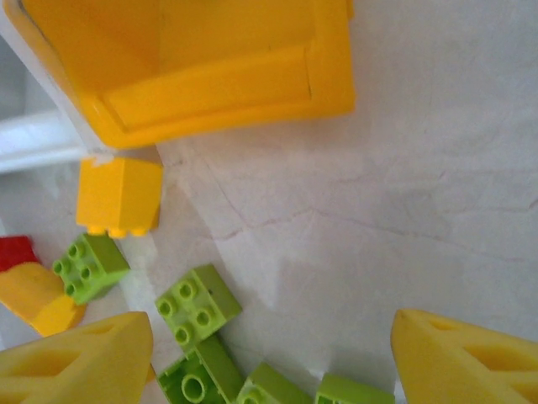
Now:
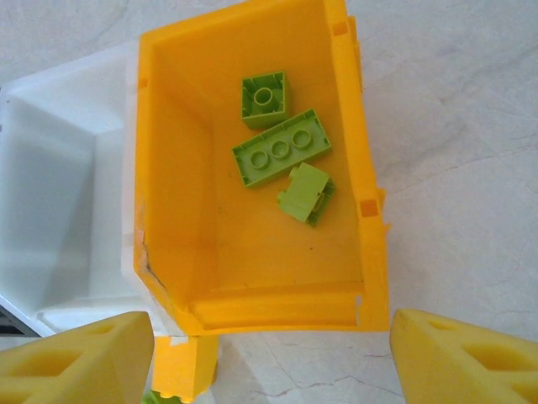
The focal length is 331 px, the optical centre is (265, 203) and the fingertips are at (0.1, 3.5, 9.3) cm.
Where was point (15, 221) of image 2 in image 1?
out of view
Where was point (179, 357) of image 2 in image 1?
[103, 178]
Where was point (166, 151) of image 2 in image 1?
out of view
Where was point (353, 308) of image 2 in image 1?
[304, 66]
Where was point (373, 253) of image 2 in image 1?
out of view
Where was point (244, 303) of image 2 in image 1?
[167, 83]
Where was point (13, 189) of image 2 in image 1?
out of view
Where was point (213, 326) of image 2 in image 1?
[134, 128]
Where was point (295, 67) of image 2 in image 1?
out of view
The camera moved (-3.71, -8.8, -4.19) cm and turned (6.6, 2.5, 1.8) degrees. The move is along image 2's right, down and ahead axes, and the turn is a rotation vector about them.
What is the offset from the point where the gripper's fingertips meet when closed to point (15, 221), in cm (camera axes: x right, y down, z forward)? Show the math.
Match in image 1: out of view, so can't triangulate
Depth: about 22.1 cm
Right of the camera: about -16.9 cm
Down from the camera: about 1.3 cm
From the fingertips = (right, down, depth) - fingertips = (-16.9, 1.3, 22.1) - (0.1, 3.5, 9.3) = (-17.0, -2.2, 12.8) cm
Between the fingers? no
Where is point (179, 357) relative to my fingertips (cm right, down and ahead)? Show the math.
Match in image 1: (103, 178)
Lens distortion: small
With the camera's turn undone = (103, 178) rotated by (-6.6, -2.5, -1.8) degrees = (85, 221)
Shift in y = 221 - 357 = -136 px
Pixels from centre = 221 - 203 = 18 px
Depth = (focal length * move down - pixels from centre * move ahead) / shift = (331 * (-8.8) - 18 * (-4.19)) / (-136) = (-2912.8 - (-75.42)) / (-136) = -2837.38 / (-136) = 20.9 cm
Right of the camera = (x - centre x) * depth / focal length = (179 - 265) * 20.9 / 331 = -5.4 cm
Down from the camera = (y - centre y) * depth / focal length = (357 - 203) * 20.9 / 331 = 9.7 cm
From the fingertips = (right, down, depth) - fingertips = (-5.4, 9.7, 20.9) - (0.1, 3.5, 9.3) = (-5.5, 6.2, 11.6) cm
Between the fingers? no
